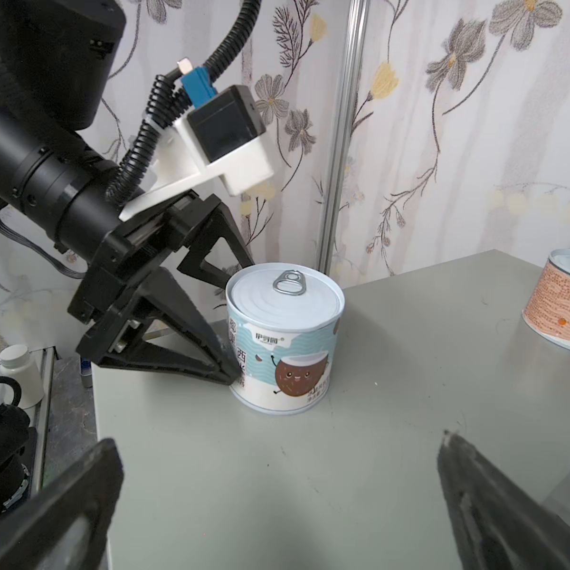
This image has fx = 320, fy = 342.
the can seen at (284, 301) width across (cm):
6.4
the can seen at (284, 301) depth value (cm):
19.6
